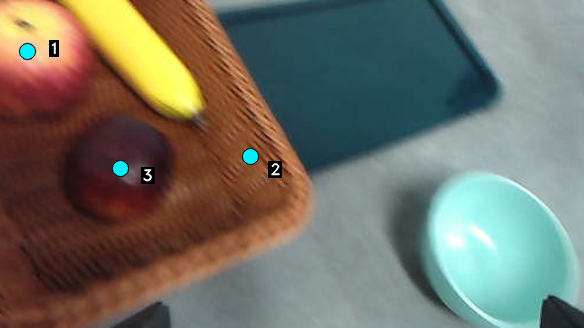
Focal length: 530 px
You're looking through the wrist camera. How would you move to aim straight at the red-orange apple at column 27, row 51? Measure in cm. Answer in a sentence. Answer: Pointing the fingers straight at the red-orange apple at column 27, row 51 calls for a shift of 18.8 cm to the left and 3.8 cm up.
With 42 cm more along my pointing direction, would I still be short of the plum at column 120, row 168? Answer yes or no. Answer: No.
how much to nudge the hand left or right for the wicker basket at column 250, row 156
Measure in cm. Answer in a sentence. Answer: To line the gripper up with the wicker basket at column 250, row 156, it needs to move 7.5 cm to the left.
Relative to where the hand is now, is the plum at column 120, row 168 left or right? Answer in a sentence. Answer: Relative to the end effector, the plum at column 120, row 168 falls on the left.
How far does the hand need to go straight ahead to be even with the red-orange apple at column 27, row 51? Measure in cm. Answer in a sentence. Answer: Ignoring sideways offset, the red-orange apple at column 27, row 51 is ahead of the fingertips along the tool axis by 20.3 cm.
